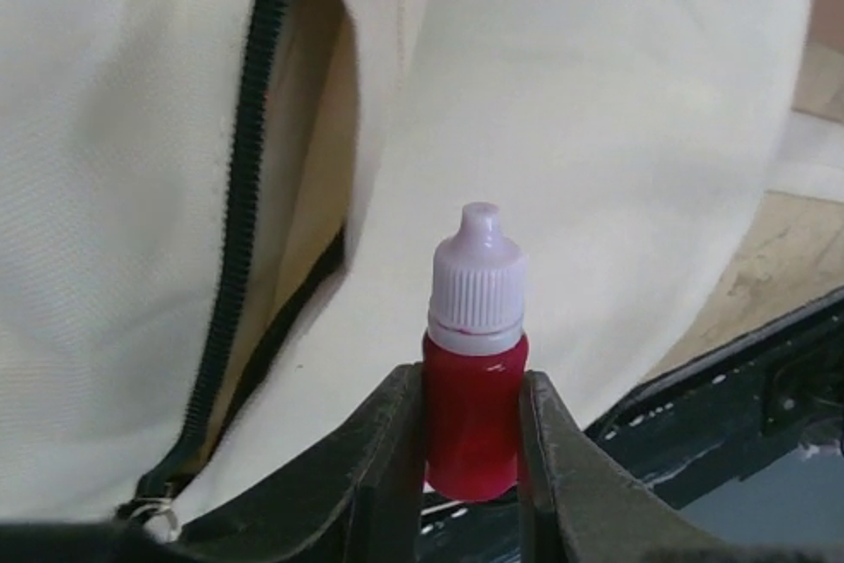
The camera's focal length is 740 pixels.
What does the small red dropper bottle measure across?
The physical width of the small red dropper bottle comes out to 0.018 metres.
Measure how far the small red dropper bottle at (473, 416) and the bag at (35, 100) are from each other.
The bag lies at a distance from the small red dropper bottle of about 0.084 metres.
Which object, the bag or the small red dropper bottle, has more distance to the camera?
Of the two, the bag and the small red dropper bottle, the farther is the small red dropper bottle.
